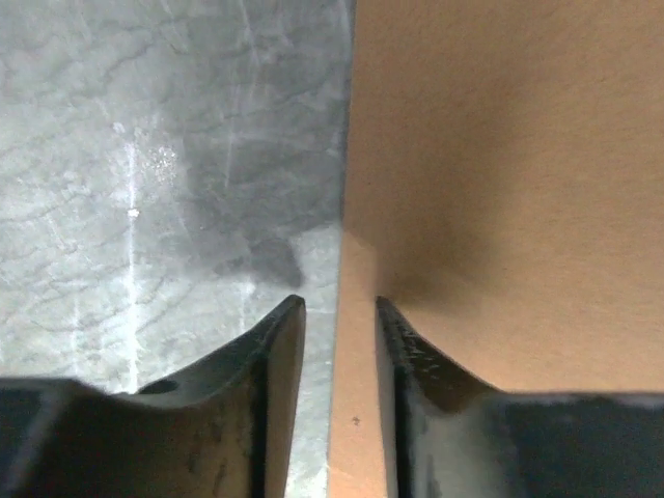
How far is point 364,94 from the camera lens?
11.9 centimetres

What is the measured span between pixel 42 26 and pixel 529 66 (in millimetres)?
112

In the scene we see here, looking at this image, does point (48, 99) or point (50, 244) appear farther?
point (50, 244)

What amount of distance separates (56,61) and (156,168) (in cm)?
3.1

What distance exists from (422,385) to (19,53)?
0.11 m

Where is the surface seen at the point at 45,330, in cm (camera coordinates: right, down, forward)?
(-9.2, 2.6, 14.8)

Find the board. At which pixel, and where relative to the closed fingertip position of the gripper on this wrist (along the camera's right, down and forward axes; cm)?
(591, 208), offset (7.3, -3.0, -2.4)

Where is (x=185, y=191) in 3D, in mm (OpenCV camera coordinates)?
(-41, -16, 127)

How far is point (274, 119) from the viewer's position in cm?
11.9

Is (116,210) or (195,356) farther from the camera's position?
(195,356)

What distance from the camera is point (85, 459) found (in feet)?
0.12

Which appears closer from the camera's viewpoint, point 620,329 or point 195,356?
point 620,329

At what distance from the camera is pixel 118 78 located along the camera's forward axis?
106mm

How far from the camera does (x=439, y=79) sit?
0.381 feet

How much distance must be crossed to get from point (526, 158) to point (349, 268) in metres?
0.07

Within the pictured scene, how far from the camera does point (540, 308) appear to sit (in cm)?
14.6

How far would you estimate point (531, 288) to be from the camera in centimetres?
14.3

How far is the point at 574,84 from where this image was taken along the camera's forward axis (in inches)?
4.33
